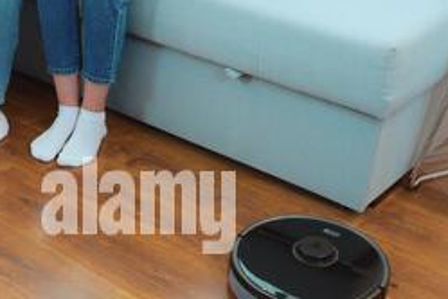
| the black robot vacuum cleaner distance to camera | 9 feet |
